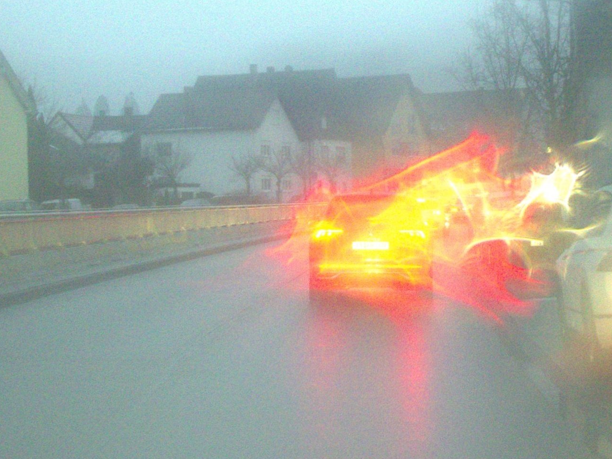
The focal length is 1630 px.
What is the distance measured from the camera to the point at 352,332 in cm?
2257

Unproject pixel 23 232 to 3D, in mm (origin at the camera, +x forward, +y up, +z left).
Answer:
(26047, -45, 4507)

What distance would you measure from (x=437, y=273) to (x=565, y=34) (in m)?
4.84

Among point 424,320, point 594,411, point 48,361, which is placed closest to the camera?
point 594,411

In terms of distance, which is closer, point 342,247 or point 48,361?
point 48,361

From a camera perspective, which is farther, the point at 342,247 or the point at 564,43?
the point at 564,43

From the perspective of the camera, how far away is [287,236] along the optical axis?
22.9 metres

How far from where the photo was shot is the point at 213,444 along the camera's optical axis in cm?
1006

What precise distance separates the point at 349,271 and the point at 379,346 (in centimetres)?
112

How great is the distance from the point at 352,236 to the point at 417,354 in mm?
1865

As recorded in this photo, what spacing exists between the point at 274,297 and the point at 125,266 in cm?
920

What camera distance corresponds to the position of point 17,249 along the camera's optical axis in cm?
2564

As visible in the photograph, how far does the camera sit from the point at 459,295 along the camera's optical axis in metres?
22.5

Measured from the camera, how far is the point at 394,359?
22.5 m

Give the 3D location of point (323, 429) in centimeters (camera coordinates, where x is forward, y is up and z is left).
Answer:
(1106, -135, -12)

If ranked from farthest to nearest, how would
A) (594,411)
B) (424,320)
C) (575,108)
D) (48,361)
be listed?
(575,108), (424,320), (48,361), (594,411)

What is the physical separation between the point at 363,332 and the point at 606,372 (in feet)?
30.5

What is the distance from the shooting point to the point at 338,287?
2267 centimetres

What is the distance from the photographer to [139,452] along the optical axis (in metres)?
9.77

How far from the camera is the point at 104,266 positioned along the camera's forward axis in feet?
101

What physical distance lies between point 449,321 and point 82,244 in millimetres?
10111

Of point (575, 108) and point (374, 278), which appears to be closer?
point (374, 278)

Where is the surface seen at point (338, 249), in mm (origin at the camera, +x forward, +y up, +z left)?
(22685, -286, -456)
